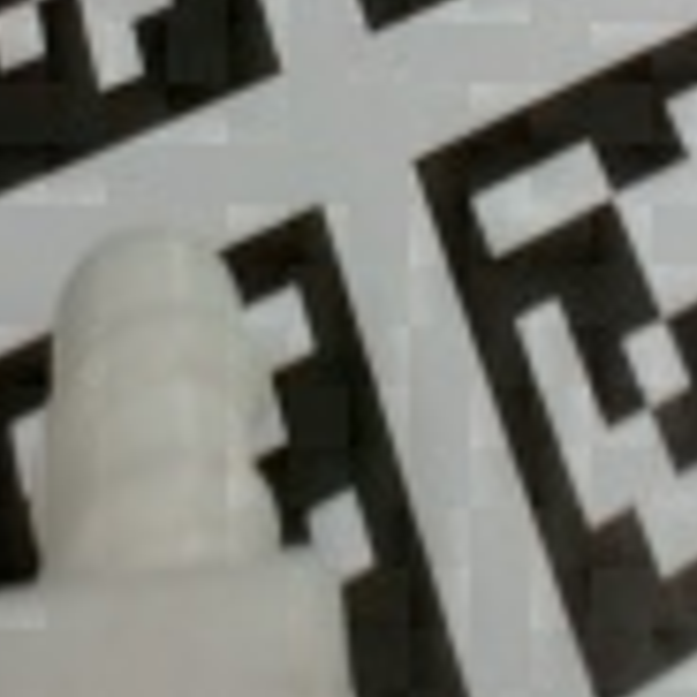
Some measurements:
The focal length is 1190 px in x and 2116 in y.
Along the camera's viewing axis, the spot at (x=367, y=352) is 14.6 cm out.
The extra depth of the spot at (x=170, y=3) over the spot at (x=34, y=564) is 3.2 cm.
The spot at (x=594, y=329) appears at a camera distance of 15.0 cm.
